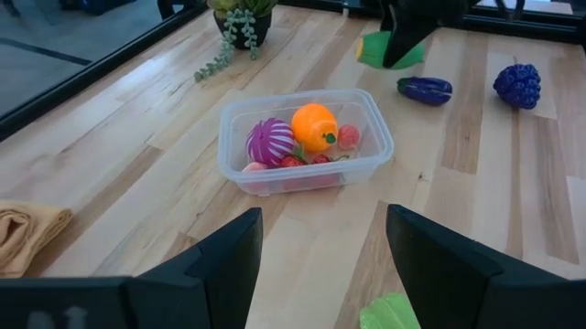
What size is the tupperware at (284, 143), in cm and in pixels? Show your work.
Real size ~ 17.3 cm
Edges: (218, 152), (388, 129)
Size in pixels = sqrt((388 - 218)**2 + (152 - 129)**2) = 172 px
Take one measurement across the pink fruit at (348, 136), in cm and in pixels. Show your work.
Real size ~ 3.1 cm
Edges: (348, 124), (348, 149)
Size in pixels = 149 - 124 = 25 px
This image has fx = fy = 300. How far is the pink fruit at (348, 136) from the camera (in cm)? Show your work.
Depth = focal length * real size / size in pixels = 300 * 3.1 / 25 = 37.2 cm
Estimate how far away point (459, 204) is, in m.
0.30
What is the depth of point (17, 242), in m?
0.26
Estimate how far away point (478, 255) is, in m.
0.07
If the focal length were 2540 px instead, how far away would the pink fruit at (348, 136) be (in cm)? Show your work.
Depth = focal length * real size / size in pixels = 2540 * 3.1 / 25 = 315.0 cm
